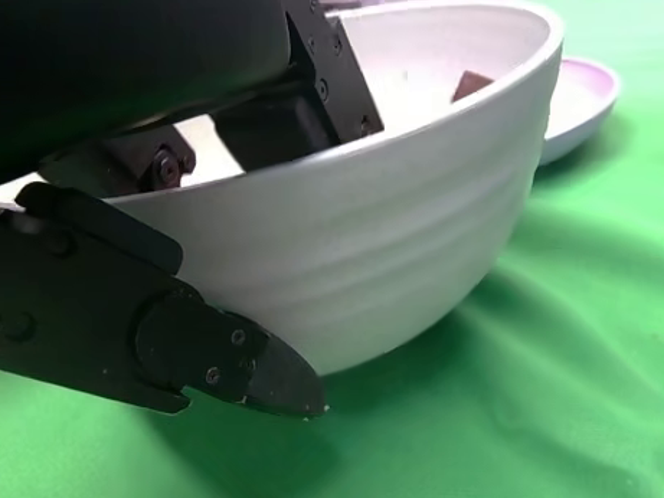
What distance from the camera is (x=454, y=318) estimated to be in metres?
0.21

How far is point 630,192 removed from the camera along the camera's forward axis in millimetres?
260

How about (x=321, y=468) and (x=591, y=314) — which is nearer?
(x=321, y=468)

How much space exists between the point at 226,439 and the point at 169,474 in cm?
2.0

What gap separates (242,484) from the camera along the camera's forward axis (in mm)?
163

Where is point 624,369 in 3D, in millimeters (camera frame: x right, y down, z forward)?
(86, 36, 172)

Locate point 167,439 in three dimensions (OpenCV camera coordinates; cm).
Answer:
(-5.4, 6.3, 18.4)

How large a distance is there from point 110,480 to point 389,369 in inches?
3.76

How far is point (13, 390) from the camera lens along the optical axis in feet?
0.73

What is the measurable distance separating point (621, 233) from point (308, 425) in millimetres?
148

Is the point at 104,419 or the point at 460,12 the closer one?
the point at 104,419

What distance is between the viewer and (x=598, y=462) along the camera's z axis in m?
0.15

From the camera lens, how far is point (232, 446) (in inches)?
6.93

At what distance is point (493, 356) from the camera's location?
186mm

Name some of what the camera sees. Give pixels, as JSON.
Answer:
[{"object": "bowl", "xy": [408, 216]}]

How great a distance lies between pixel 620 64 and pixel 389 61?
0.25 metres

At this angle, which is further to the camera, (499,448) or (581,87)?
(581,87)

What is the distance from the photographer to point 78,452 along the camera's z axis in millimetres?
187
